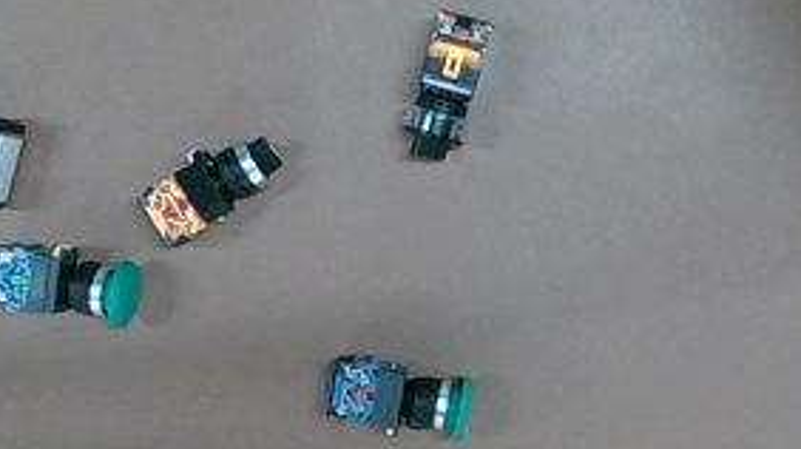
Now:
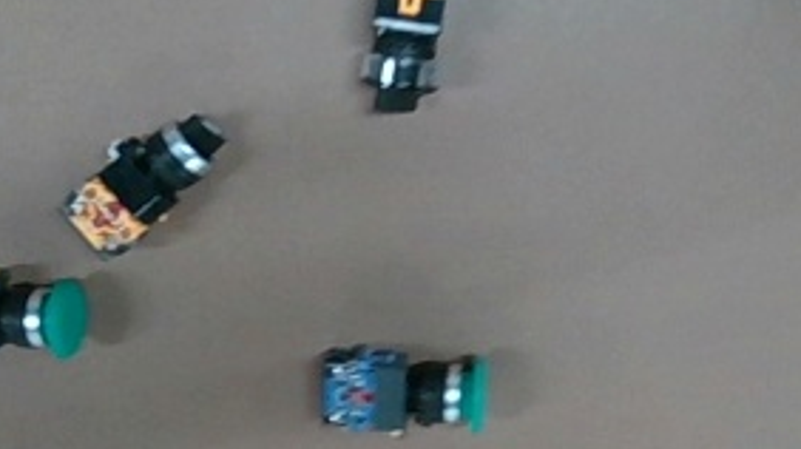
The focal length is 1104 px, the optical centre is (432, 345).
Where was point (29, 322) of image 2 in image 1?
[93, 291]
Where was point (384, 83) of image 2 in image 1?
[422, 130]
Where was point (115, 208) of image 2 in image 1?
[183, 205]
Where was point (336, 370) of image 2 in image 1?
[346, 369]
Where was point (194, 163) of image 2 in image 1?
[256, 176]
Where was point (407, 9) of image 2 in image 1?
[449, 74]
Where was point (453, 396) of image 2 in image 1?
[442, 405]
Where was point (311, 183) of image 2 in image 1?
[348, 210]
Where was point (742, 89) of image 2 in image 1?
[713, 180]
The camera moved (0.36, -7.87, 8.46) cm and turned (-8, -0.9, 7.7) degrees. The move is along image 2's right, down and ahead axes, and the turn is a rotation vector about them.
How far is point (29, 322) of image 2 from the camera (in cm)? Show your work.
In image 1: (93, 291)
Lens distortion: small
With the camera's turn undone = (93, 291) rotated by (8, 0.9, -7.7) degrees = (93, 181)
Disparity in y = 181 - 322 = -141 px
Pixels from centre = 181 - 345 = -164 px
Depth = (focal length × move down - pixels from centre × move ahead) / disparity = (1104 × (-7.87) - (-164) × 8.46) / (-141) = (-8688.48 - (-1387.44)) / (-141) = -7301.04 / (-141) = 51.8 cm
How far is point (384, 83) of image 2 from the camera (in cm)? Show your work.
In image 1: (422, 130)
Lens distortion: small
With the camera's turn undone = (422, 130) rotated by (8, 0.9, -7.7) degrees = (399, -33)
Disparity in y = -33 - 83 = -116 px
Pixels from centre = -33 - 345 = -378 px
Depth = (focal length × move down - pixels from centre × move ahead) / disparity = (1104 × (-7.87) - (-378) × 8.46) / (-116) = (-8688.48 - (-3197.88)) / (-116) = -5490.6 / (-116) = 47.3 cm
